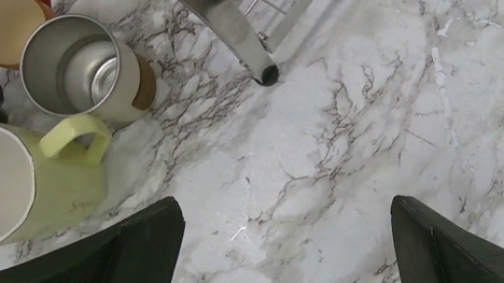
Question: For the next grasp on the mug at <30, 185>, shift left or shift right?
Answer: Left

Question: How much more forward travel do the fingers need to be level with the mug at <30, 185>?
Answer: Approx. 8.7 centimeters

